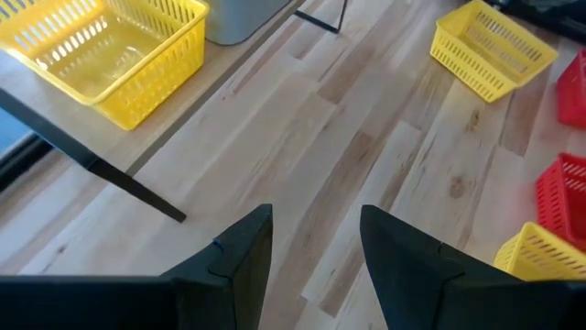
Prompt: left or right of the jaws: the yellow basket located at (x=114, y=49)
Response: left

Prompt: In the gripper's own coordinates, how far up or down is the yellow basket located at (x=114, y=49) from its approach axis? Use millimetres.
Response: 65 mm up

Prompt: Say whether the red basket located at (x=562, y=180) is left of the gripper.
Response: no

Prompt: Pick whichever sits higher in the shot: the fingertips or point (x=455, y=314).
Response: the fingertips

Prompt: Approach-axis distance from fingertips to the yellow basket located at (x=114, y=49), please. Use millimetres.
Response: roughly 188 mm

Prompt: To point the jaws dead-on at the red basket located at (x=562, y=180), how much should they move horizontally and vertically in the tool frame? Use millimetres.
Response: 302 mm right, 75 mm down

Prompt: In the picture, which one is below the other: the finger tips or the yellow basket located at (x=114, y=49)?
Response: the finger tips

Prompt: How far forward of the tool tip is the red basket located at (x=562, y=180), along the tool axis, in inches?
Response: roughly 8.7 in

